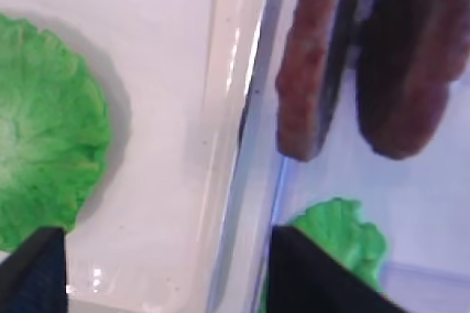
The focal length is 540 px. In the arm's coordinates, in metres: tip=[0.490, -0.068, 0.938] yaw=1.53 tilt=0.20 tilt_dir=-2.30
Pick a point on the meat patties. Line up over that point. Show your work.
Meat patties: pixel (380, 31)
Where the gripper would land: (212, 128)
Error right in the picture ≈ 0.067 m
Error up in the picture ≈ 0.049 m
Picture right, in the arm's axes = (cos(yaw), sin(yaw)) = (cos(1.53), sin(1.53)) = (0.041, 0.999)
Picture up, in the arm's axes = (-sin(yaw), cos(yaw)) = (-0.999, 0.041)
Move = error right × picture right + error up × picture up = 0.067 × (0.041, 0.999) + 0.049 × (-0.999, 0.041) = (-0.046, 0.069) m
Goal = tip + move = (0.490, -0.068) + (-0.046, 0.069) = (0.444, 0.001) m
Distance to move = √((-0.046)² + 0.069²) = 0.083 m
Already lined up (within 0.02 m)? 0.083 ≥ 0.02, so no
